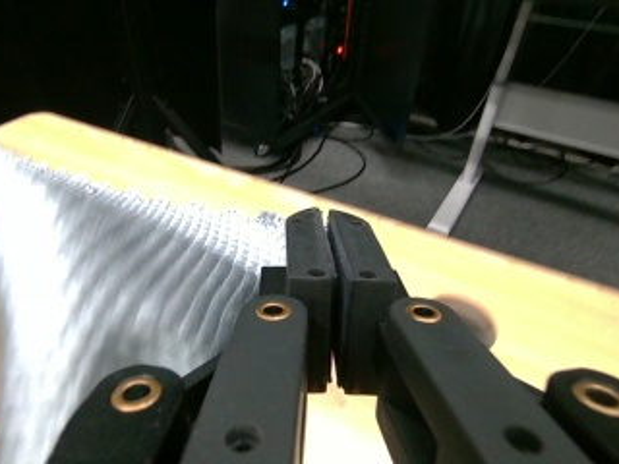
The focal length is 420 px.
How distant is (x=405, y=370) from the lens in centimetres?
6.5

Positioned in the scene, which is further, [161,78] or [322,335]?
[161,78]

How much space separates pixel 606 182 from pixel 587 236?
38.9 centimetres

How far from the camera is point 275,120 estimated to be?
1.517 meters

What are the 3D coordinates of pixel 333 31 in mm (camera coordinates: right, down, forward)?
(100, -845, 1774)

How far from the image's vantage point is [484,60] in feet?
5.347

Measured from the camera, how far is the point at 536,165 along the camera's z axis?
1.692 metres

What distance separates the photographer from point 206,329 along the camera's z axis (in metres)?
0.098

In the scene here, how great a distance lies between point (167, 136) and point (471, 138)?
1263 millimetres

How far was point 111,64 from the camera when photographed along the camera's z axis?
4.281 ft

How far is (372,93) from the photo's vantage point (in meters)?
1.703

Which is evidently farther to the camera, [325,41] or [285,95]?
[325,41]

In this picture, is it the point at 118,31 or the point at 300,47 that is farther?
the point at 300,47

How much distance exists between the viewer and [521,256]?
50.47 inches

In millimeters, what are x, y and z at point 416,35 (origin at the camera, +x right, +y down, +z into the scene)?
(327, -602, 1301)

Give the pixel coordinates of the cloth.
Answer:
(76, 281)

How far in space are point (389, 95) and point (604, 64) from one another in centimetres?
71.7

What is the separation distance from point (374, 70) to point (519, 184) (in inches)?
27.63
